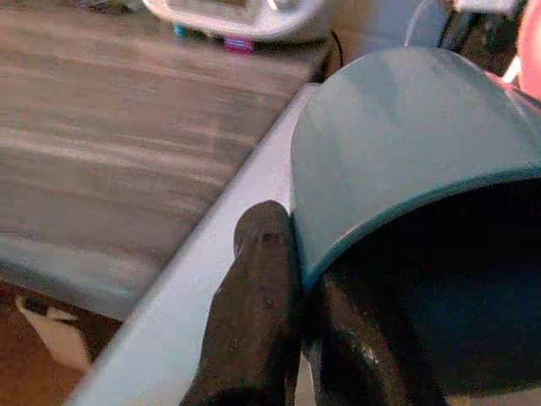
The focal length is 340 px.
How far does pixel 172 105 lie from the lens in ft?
0.890

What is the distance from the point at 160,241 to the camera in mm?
149

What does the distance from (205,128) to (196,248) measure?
122 mm

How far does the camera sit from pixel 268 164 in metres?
0.219

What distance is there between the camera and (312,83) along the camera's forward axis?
375 mm

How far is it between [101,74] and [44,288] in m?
0.227

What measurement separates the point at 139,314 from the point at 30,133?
15.3 cm

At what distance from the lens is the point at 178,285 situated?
0.131 meters

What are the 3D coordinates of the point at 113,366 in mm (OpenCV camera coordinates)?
(-49, 53, 107)

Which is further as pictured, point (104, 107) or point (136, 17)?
point (136, 17)

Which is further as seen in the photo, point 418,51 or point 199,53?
point 199,53

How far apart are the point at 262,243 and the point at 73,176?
14.9cm

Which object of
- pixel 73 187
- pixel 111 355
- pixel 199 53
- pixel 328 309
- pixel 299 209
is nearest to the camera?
pixel 328 309

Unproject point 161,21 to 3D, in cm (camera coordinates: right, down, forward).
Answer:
(-16.3, -27.0, 51.8)

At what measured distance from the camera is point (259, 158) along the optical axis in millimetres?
223

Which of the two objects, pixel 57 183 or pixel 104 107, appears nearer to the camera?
pixel 57 183

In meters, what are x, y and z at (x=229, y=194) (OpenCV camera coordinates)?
(-0.021, -0.002, 0.186)

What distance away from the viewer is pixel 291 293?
0.061m

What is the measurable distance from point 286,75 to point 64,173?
0.271 metres

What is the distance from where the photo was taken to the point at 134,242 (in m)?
0.146

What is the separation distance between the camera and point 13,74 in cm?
27.7

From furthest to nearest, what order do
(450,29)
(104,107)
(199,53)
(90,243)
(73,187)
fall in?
(450,29), (199,53), (104,107), (73,187), (90,243)

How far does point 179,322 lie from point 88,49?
1.160ft
